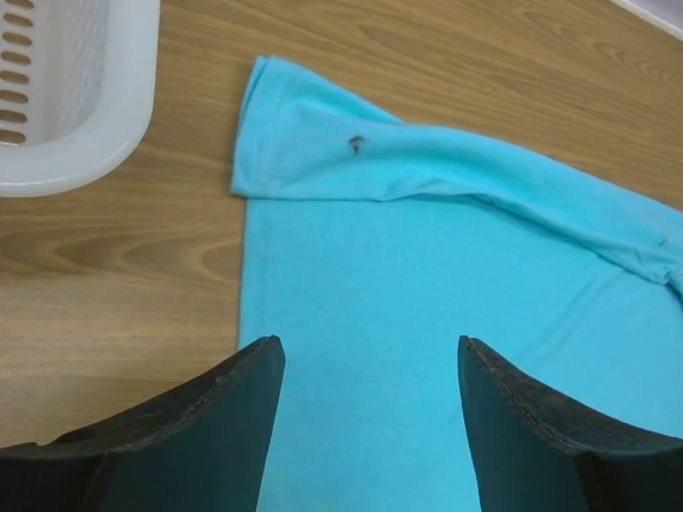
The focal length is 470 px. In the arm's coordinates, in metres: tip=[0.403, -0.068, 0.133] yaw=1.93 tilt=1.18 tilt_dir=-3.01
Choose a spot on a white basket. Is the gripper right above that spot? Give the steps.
White basket: at (76, 57)
Going straight down, the gripper lands at: (272, 372)
Gap right in the picture ~ -0.100 m
Gap up in the picture ~ 0.121 m
Picture right, in the arm's axes = (cos(yaw), sin(yaw)) = (cos(1.93), sin(1.93)) = (-0.352, 0.936)
Picture up, in the arm's axes = (-sin(yaw), cos(yaw)) = (-0.936, -0.352)
Move = gap right * picture right + gap up * picture up = -0.100 * (-0.352, 0.936) + 0.121 * (-0.936, -0.352) = (-0.078, -0.136) m
Target = tip + move = (0.403, -0.068) + (-0.078, -0.136) = (0.325, -0.204) m
Distance to move = sqrt((-0.078)**2 + (-0.136)**2) = 0.157 m
Lined up (within 0.02 m)? 0.157 >= 0.02, so no
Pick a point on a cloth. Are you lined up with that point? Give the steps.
Cloth: at (629, 303)
Going straight down, the gripper lands at: (272, 372)
Gap right in the picture ~ 0.309 m
Gap up in the picture ~ 0.068 m
Picture right, in the arm's axes = (cos(yaw), sin(yaw)) = (cos(1.93), sin(1.93)) = (-0.352, 0.936)
Picture up, in the arm's axes = (-sin(yaw), cos(yaw)) = (-0.936, -0.352)
Move = gap right * picture right + gap up * picture up = 0.309 * (-0.352, 0.936) + 0.068 * (-0.936, -0.352) = (-0.172, 0.265) m
Target = tip + move = (0.403, -0.068) + (-0.172, 0.265) = (0.231, 0.197) m
Distance to move = sqrt((-0.172)**2 + 0.265**2) = 0.316 m
Lined up (within 0.02 m)? 0.316 >= 0.02, so no
